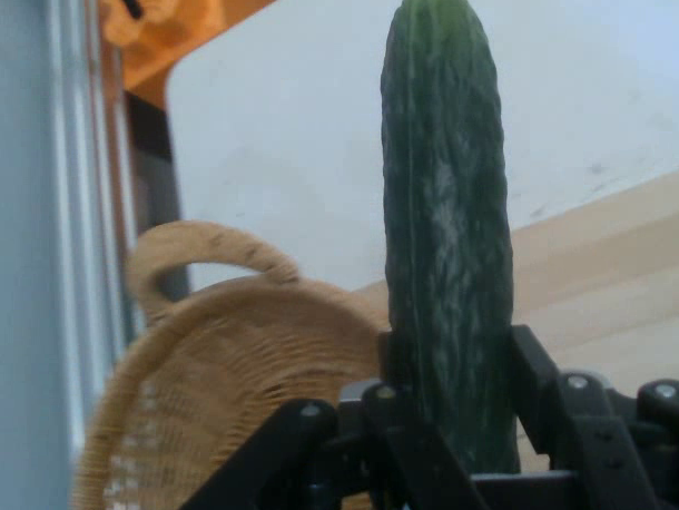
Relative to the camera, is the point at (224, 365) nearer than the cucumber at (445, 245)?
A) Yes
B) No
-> B) No
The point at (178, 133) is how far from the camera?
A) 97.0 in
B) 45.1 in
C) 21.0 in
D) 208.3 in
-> C) 21.0 in
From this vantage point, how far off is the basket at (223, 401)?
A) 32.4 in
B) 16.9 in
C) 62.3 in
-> B) 16.9 in
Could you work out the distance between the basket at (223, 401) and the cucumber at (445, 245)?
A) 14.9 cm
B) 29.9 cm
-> B) 29.9 cm
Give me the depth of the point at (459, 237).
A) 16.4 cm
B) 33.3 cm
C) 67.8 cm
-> A) 16.4 cm
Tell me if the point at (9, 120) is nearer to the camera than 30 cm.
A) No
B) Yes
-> A) No
